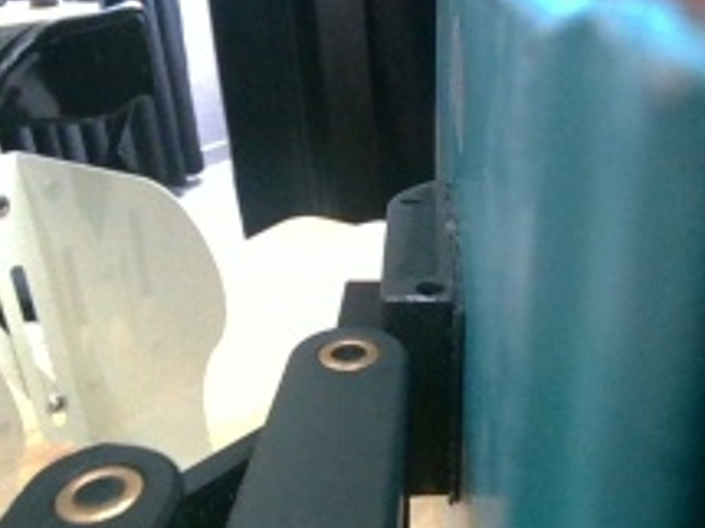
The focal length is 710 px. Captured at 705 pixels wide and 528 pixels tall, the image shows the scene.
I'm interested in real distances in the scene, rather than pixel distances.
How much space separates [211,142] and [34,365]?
2.466m

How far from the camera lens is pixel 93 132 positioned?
2324 millimetres

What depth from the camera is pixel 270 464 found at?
0.213 ft

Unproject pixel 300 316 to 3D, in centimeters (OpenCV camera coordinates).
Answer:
(-3.7, 3.8, 52.9)

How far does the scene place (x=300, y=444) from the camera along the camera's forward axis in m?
0.067

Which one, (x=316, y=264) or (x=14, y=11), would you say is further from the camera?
(x=14, y=11)

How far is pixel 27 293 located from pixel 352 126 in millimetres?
1304

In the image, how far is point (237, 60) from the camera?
1466mm

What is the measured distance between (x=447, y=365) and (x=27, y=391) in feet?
1.142

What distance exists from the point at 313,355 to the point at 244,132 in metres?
1.492

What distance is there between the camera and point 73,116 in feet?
3.390

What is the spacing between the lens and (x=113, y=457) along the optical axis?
0.069m

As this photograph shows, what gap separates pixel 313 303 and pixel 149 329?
0.226m

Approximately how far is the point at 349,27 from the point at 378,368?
1.564 metres

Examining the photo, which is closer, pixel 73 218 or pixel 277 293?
pixel 73 218

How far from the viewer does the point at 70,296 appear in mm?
367

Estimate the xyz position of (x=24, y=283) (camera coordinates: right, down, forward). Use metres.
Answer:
(-0.165, 0.009, 0.378)

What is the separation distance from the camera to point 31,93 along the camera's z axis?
0.950m

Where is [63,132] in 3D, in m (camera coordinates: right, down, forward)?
(-0.879, -0.406, 2.253)

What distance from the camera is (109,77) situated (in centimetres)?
107.6

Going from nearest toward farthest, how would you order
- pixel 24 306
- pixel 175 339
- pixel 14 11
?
pixel 175 339 → pixel 24 306 → pixel 14 11

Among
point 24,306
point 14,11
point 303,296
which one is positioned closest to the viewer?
point 24,306

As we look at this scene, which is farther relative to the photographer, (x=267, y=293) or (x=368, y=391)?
(x=267, y=293)
